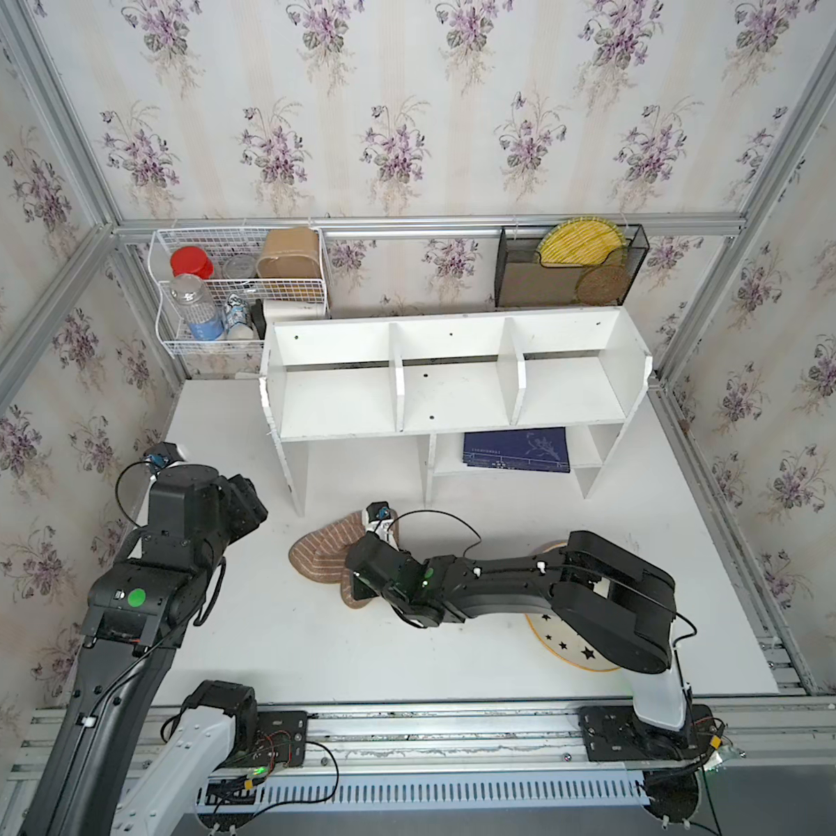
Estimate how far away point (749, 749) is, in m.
0.743
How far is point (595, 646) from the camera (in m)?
0.509
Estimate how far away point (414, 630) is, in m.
0.852
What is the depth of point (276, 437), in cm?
79.0
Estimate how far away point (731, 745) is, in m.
0.729
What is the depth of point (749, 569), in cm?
97.5
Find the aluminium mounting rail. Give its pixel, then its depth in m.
(808, 737), 0.758 m
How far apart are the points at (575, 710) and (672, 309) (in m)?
0.860
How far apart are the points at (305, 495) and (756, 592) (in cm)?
86.1
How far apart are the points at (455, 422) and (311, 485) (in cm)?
38.1
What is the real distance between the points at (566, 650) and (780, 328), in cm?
69.4
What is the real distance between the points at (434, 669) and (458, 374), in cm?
48.8
